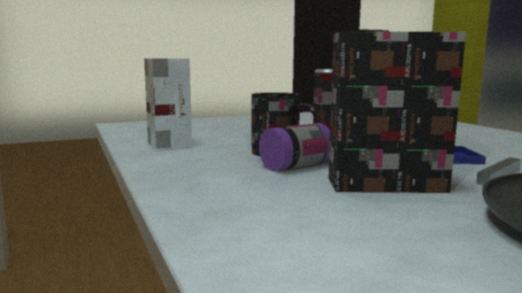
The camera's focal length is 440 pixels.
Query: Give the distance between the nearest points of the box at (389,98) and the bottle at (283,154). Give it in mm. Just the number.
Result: 44
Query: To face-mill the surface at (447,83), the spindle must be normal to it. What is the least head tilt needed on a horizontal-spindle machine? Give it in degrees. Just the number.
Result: 0
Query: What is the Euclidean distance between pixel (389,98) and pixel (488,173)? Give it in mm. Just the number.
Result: 173
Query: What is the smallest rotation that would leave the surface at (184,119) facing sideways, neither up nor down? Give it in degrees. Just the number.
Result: 0
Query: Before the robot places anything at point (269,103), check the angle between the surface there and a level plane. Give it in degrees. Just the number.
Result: 90
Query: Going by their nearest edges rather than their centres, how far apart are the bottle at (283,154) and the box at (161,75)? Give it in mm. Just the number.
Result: 176
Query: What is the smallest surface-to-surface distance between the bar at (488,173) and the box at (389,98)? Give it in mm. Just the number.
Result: 49
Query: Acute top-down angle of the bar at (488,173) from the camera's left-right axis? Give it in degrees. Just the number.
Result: 45
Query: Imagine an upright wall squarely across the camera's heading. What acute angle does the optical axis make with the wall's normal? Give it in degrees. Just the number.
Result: 12
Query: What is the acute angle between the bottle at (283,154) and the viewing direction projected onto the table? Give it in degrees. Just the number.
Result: 55
